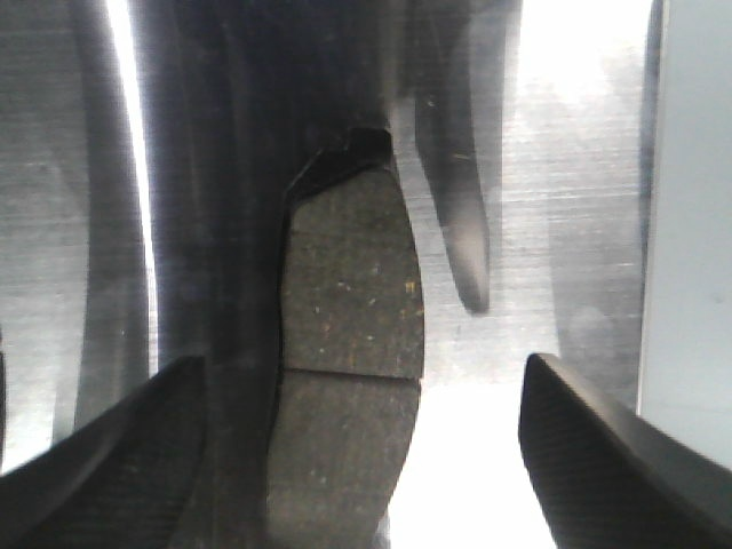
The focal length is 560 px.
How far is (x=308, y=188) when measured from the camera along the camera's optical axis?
0.132 m

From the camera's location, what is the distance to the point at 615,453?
3.10 inches

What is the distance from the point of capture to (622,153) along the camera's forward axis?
5.71 inches

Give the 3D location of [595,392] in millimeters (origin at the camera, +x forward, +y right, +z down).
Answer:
(99, 40, 24)

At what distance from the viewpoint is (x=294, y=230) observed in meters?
0.130

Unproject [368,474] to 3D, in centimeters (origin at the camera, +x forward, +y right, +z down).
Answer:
(14.1, 0.1, 5.4)

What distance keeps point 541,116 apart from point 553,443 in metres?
0.080

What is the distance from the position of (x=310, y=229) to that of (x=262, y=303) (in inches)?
1.16

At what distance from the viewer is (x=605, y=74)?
5.53 inches

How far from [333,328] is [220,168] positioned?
0.048m

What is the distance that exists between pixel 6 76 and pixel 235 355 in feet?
0.285

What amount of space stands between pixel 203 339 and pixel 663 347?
129 millimetres

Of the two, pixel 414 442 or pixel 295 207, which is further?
pixel 414 442

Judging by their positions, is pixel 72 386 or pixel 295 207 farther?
pixel 72 386

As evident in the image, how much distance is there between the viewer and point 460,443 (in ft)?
0.525

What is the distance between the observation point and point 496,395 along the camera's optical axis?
15.7cm

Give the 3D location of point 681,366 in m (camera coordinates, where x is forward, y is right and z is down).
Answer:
(0.165, 0.091, 0.032)

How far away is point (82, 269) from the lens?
14.5 cm

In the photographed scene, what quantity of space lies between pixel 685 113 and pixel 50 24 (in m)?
0.157

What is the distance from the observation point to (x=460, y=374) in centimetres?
15.5
